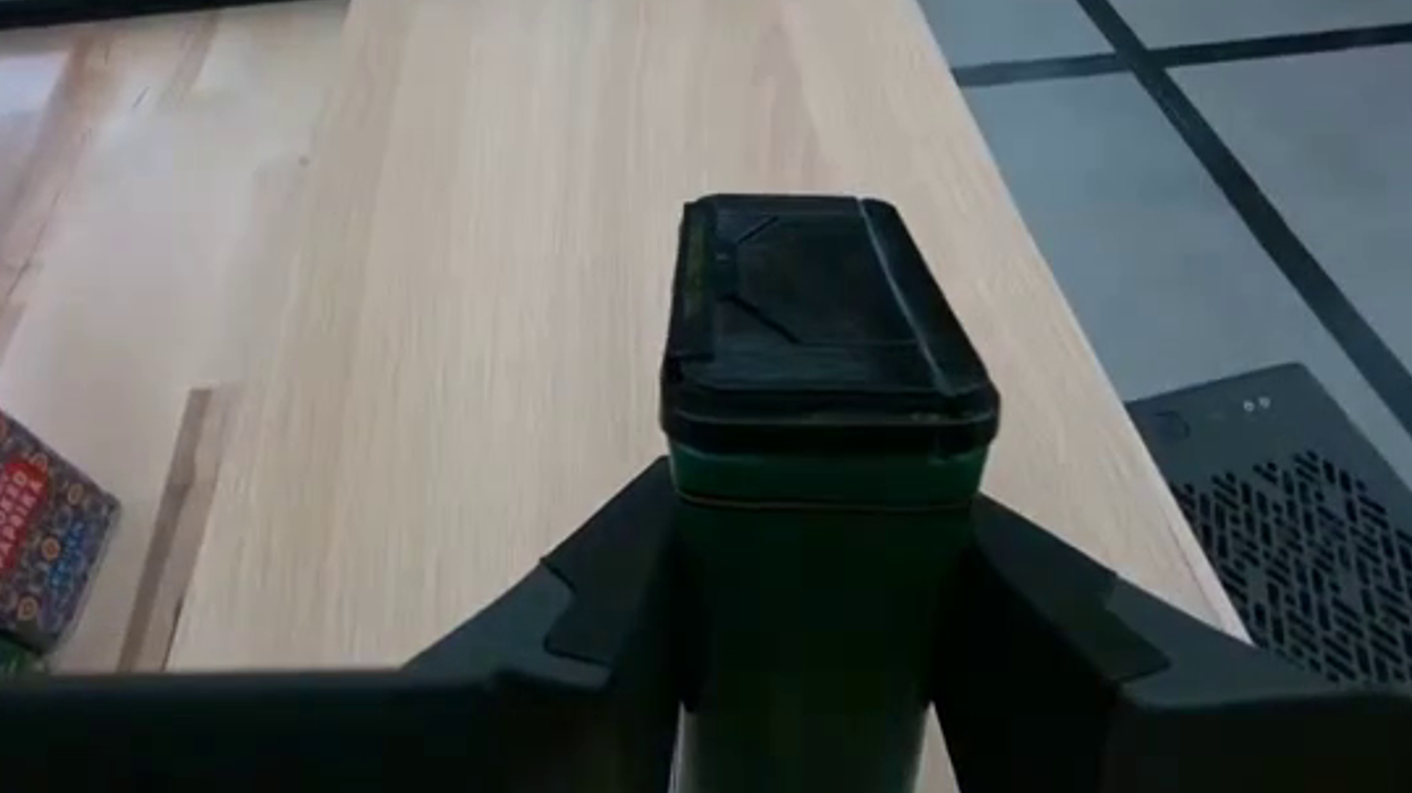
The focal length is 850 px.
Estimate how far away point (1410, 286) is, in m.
1.406
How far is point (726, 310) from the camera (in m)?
0.086
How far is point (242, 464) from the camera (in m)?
0.183
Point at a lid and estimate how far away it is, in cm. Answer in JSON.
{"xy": [818, 365], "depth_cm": 7.7}
